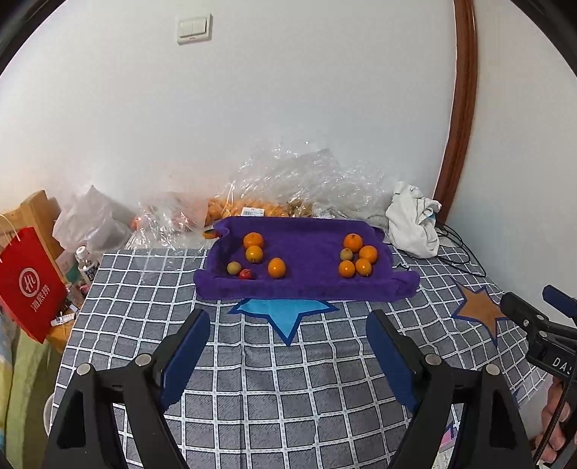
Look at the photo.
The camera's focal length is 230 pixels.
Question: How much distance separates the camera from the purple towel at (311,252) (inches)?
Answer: 19.2 inches

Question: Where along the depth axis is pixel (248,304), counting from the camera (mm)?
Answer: 366 millimetres

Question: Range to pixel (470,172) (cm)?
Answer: 56.4 centimetres

